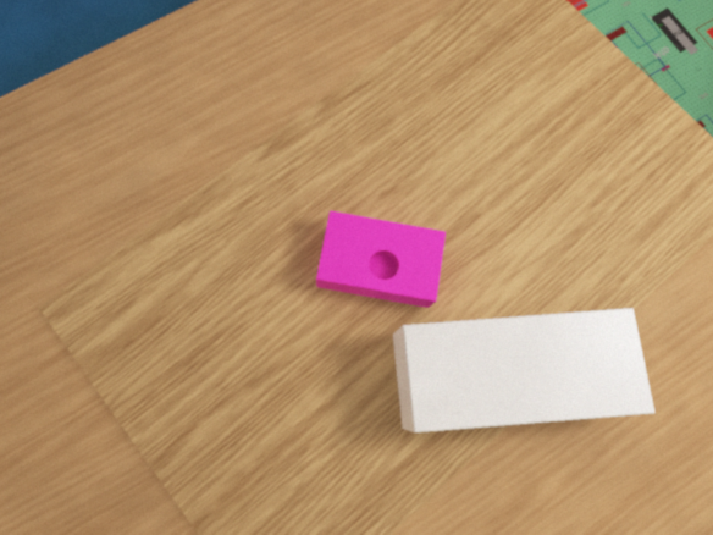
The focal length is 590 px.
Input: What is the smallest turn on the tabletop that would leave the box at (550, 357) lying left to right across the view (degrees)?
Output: 5°.
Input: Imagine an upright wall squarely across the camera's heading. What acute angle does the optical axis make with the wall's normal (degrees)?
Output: 77°.
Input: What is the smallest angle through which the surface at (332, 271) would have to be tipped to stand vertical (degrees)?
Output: 90°.
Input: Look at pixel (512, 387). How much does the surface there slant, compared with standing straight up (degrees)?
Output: 90°.
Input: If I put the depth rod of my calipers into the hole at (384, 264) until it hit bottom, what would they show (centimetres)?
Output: 1.2 cm.
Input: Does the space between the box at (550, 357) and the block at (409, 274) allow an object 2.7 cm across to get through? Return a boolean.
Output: False
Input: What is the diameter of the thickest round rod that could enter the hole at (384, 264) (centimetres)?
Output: 2.1 cm.
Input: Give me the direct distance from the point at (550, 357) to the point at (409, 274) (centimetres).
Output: 10.1 cm.
